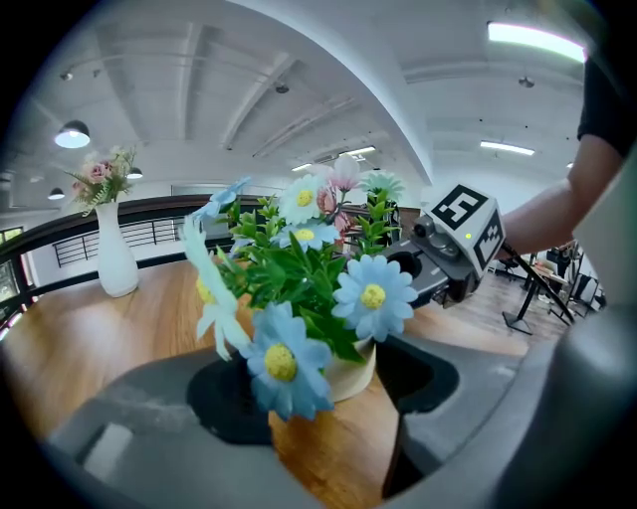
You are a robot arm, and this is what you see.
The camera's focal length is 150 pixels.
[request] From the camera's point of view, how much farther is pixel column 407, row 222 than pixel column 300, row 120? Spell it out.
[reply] one hundred thirty-eight centimetres
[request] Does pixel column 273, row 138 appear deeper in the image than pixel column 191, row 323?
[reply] yes
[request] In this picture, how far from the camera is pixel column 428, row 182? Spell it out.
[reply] three hundred eighteen centimetres
